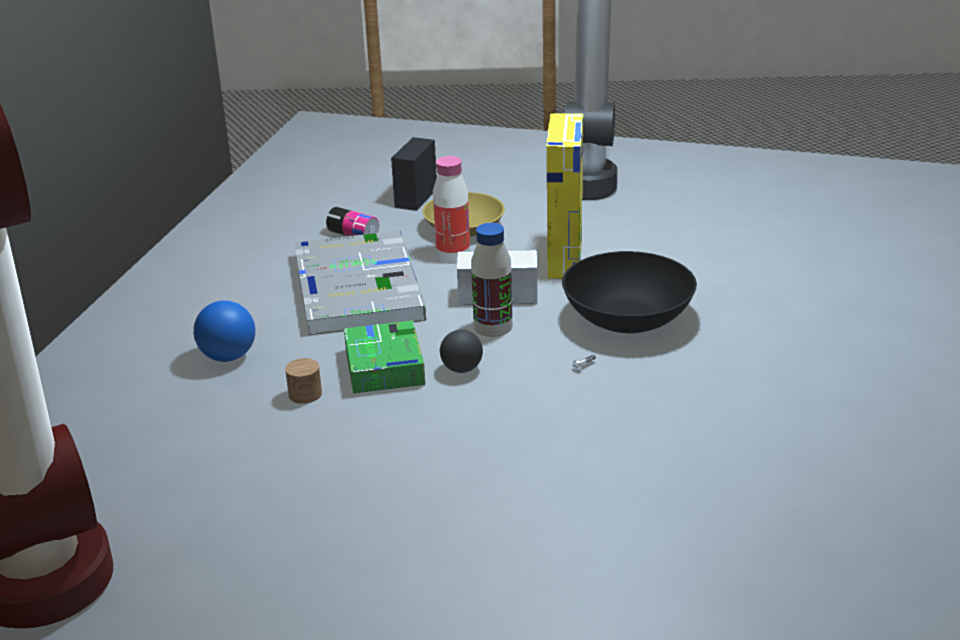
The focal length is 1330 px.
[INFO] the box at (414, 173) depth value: 1.74 meters
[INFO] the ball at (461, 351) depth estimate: 1.39 meters
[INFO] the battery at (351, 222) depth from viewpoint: 1.68 meters
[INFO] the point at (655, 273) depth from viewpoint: 1.54 meters
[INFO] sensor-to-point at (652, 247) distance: 1.65 meters
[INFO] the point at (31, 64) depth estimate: 1.63 meters
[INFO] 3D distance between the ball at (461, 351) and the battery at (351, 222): 0.36 meters
